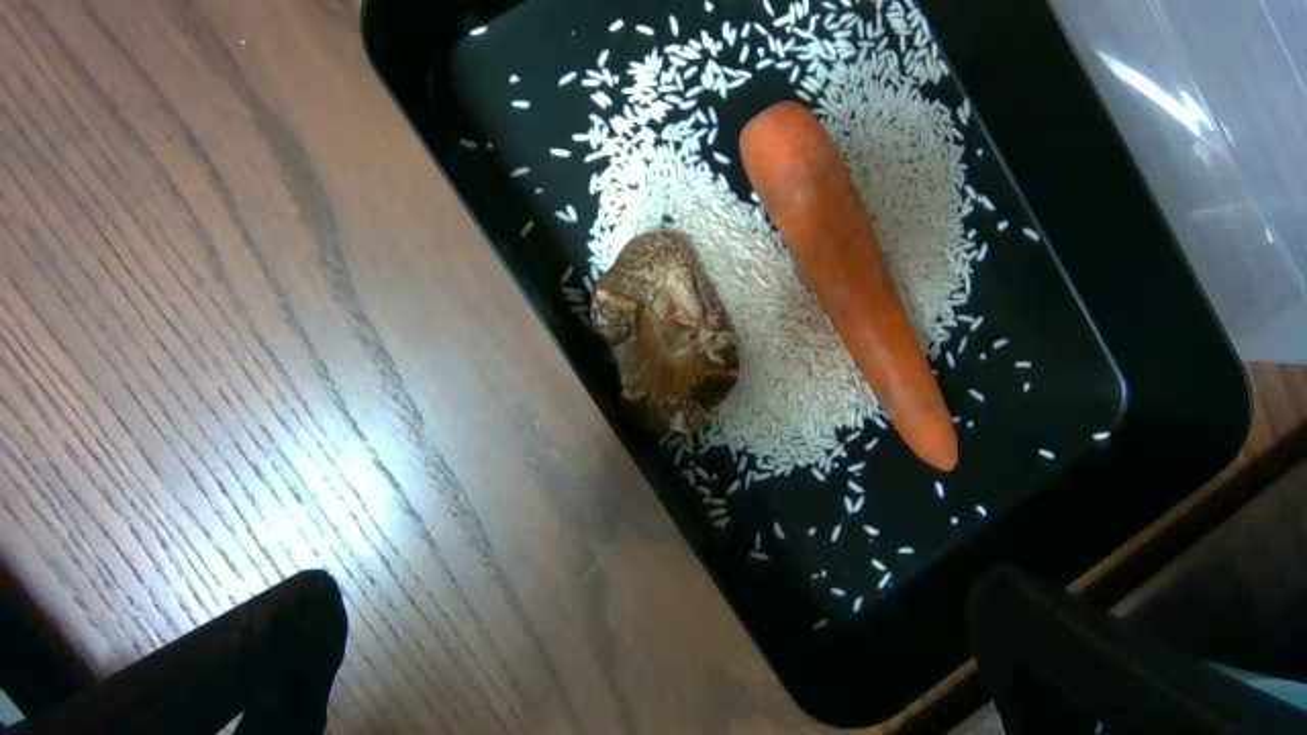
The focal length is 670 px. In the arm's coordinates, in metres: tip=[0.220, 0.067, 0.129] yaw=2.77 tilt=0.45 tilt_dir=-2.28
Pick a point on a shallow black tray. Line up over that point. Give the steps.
Shallow black tray: at (1118, 335)
Spot straight below the gripper: (593, 449)
Gap right in the picture ≈ 0.198 m
Gap up in the picture ≈ 0.042 m
Picture right, in the arm's axes = (cos(yaw), sin(yaw)) = (cos(2.77), sin(2.77)) = (-0.932, 0.363)
Picture up, in the arm's axes = (-sin(yaw), cos(yaw)) = (-0.363, -0.932)
Move = gap right × picture right + gap up × picture up = 0.198 × (-0.932, 0.363) + 0.042 × (-0.363, -0.932) = (-0.200, 0.033) m
Goal = tip + move = (0.220, 0.067) + (-0.200, 0.033) = (0.020, 0.100) m
Distance to move = √((-0.200)² + 0.033²) = 0.203 m
Lined up before moving (within 0.02 m)? 0.203 ≥ 0.02, so no
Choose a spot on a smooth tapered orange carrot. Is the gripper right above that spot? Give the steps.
Smooth tapered orange carrot: at (797, 166)
Spot straight below the gripper: (593, 449)
Gap right in the picture ≈ 0.061 m
Gap up in the picture ≈ 0.094 m
Picture right, in the arm's axes = (cos(yaw), sin(yaw)) = (cos(2.77), sin(2.77)) = (-0.932, 0.363)
Picture up, in the arm's axes = (-sin(yaw), cos(yaw)) = (-0.363, -0.932)
Move = gap right × picture right + gap up × picture up = 0.061 × (-0.932, 0.363) + 0.094 × (-0.363, -0.932) = (-0.091, -0.065) m
Goal = tip + move = (0.220, 0.067) + (-0.091, -0.065) = (0.129, 0.002) m
Distance to move = √((-0.091)² + (-0.065)²) = 0.112 m
Lined up (within 0.02 m)? 0.112 ≥ 0.02, so no
